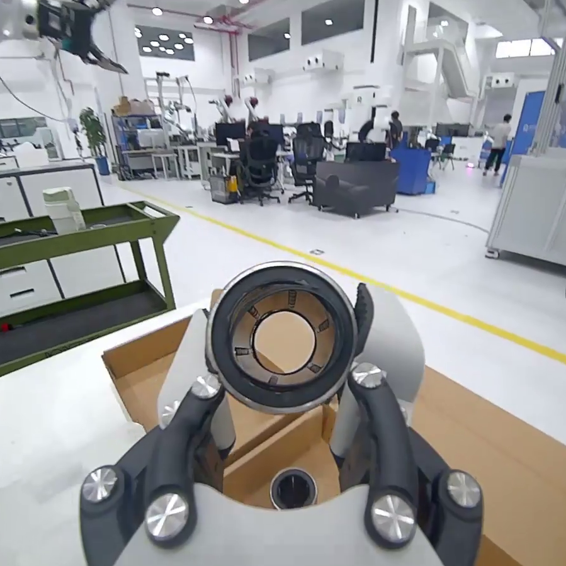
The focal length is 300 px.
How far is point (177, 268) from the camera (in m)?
2.446
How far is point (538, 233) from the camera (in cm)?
237.6
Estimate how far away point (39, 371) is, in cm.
58.7
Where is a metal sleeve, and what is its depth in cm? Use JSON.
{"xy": [282, 394], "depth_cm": 10.8}
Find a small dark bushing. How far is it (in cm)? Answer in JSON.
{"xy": [292, 487], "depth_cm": 33.9}
